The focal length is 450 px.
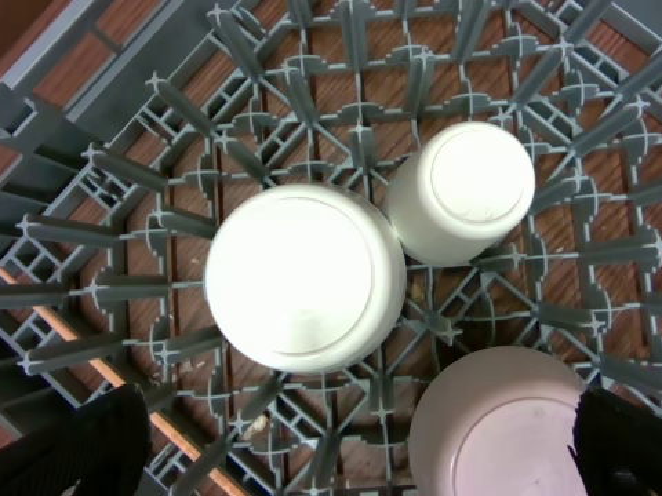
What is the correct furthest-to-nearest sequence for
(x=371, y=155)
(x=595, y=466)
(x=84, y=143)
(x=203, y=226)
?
1. (x=84, y=143)
2. (x=203, y=226)
3. (x=371, y=155)
4. (x=595, y=466)

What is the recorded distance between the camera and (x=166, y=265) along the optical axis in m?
0.332

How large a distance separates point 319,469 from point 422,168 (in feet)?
0.567

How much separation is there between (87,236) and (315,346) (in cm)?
17.6

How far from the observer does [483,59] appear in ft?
1.057

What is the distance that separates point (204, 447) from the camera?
31.3 cm

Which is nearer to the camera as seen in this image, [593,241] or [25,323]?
[593,241]

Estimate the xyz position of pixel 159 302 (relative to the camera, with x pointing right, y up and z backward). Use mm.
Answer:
(-125, -40, -336)

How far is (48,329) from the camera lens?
0.333 meters

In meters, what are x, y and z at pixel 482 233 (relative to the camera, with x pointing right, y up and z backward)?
(0.072, 0.007, -0.209)

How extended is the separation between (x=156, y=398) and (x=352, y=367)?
0.132 m

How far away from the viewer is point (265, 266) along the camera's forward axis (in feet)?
0.769

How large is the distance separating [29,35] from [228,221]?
27.4 cm

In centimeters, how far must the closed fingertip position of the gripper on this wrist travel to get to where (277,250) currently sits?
14.8

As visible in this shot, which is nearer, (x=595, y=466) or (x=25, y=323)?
(x=595, y=466)

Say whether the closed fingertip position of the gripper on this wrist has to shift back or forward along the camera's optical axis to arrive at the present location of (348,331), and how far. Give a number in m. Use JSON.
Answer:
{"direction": "forward", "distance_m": 0.137}

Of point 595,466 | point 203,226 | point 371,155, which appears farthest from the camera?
point 203,226

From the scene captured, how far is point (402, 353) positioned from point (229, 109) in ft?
0.705

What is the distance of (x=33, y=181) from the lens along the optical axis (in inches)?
12.51

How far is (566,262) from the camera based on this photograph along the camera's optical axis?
30.8 centimetres

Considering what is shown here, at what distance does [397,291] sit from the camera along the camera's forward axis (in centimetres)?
24.8

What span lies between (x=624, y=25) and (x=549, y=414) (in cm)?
28.5

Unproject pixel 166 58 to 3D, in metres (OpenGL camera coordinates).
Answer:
(-0.117, 0.135, -0.324)

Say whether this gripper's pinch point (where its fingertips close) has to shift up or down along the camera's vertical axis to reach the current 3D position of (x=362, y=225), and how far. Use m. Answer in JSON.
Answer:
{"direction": "up", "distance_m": 0.046}

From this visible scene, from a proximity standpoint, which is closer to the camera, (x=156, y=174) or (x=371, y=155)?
(x=371, y=155)

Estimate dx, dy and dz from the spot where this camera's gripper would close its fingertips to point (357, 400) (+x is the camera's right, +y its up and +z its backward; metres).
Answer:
(0.013, -0.072, -0.216)

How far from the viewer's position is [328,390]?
1.003 ft
